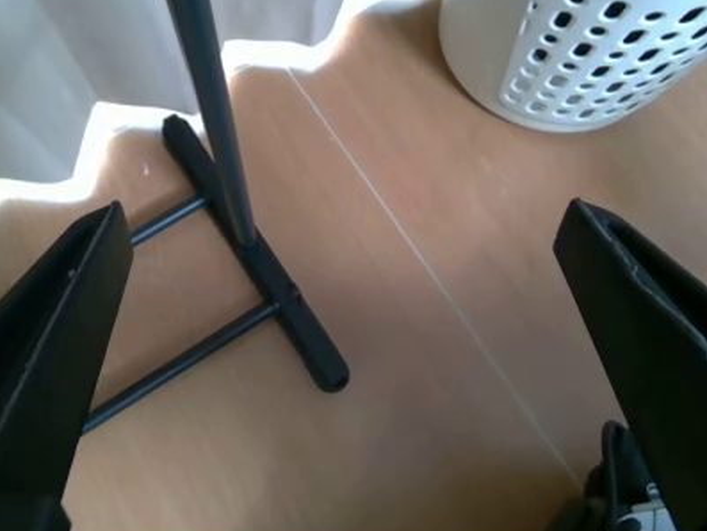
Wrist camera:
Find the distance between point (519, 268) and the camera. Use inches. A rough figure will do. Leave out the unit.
30
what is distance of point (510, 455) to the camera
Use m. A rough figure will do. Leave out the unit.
0.70
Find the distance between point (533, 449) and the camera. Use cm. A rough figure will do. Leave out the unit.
71
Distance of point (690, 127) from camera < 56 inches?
Yep.
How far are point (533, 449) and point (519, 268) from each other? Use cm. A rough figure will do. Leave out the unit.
22
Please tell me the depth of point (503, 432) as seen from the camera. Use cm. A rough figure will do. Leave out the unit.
71
